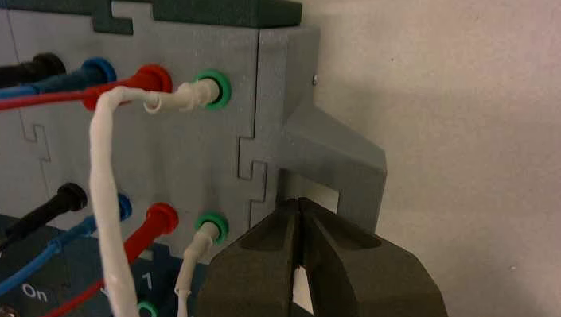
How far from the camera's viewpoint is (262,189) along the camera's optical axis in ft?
0.386

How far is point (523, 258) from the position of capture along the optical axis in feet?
0.460

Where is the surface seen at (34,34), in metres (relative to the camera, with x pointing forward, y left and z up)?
(0.119, 0.088, 0.045)

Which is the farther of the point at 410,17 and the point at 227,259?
the point at 410,17

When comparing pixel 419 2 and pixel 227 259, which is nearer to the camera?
pixel 227 259

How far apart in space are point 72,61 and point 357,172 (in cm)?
10.6

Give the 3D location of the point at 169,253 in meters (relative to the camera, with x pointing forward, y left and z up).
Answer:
(0.144, 0.047, -0.040)

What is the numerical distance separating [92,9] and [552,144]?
0.168 metres

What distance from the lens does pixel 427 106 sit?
0.128 metres

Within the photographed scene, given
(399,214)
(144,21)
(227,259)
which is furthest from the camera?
(399,214)

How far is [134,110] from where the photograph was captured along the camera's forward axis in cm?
12.1

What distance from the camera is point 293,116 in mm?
114

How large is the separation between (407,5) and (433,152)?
0.184 ft

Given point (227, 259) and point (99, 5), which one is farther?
point (99, 5)

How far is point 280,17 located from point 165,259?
0.110 metres

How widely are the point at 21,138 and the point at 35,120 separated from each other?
14mm

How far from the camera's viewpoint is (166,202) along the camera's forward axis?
132 millimetres

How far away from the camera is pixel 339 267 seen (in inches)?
2.64

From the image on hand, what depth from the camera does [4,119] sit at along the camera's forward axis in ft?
0.463

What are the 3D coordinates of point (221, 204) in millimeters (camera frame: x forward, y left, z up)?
(125, 22, -17)

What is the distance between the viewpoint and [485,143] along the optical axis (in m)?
0.128

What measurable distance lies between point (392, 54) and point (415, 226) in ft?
0.244

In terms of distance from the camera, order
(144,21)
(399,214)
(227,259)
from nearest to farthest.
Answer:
(227,259) → (144,21) → (399,214)
